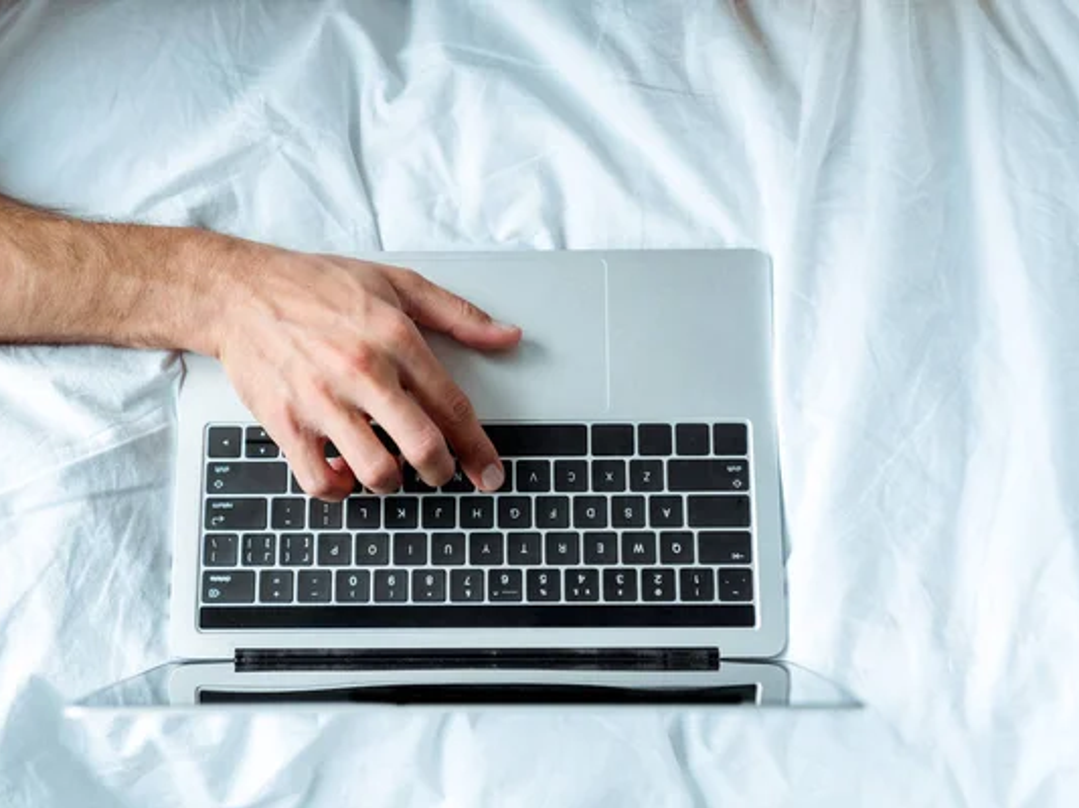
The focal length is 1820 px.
| size winner the shift key at (707, 474) or the laptop keyboard | The laptop keyboard. |
| the laptop at (533, 553) span | 36cm. |
